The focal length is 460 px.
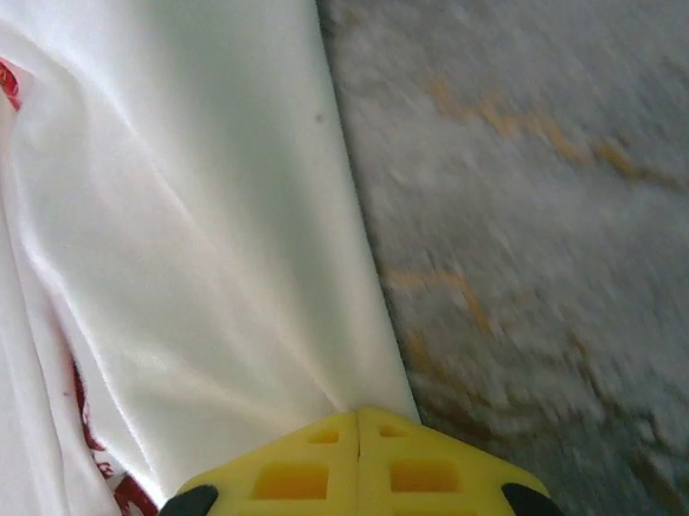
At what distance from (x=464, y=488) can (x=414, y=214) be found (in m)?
0.04

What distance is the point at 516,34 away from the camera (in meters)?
0.07

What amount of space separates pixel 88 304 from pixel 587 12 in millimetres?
135

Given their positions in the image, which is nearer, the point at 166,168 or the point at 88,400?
the point at 166,168

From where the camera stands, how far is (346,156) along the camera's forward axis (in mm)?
86

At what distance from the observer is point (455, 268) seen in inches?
3.06

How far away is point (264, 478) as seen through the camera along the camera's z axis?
70mm

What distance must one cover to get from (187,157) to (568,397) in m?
0.09

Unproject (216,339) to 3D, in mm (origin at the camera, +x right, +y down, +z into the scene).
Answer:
(-30, 19, 110)

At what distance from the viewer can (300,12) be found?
83 millimetres

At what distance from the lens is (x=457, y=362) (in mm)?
81

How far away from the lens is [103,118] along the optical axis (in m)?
0.12

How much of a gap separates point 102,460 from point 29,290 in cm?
6.3

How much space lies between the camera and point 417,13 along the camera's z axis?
0.242 ft

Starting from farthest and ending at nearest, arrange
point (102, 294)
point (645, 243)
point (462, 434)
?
point (102, 294) → point (462, 434) → point (645, 243)

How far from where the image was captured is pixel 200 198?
10.3 centimetres

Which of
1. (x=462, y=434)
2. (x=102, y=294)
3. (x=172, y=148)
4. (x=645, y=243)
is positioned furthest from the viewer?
(x=102, y=294)

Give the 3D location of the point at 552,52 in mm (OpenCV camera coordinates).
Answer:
(29, -29, 64)

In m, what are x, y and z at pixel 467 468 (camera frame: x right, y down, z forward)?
(0.018, 0.031, 0.068)

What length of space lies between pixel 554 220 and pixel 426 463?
0.04m

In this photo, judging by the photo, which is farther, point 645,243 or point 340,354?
point 340,354

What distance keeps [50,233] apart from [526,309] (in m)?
0.13

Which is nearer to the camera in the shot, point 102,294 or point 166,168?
point 166,168
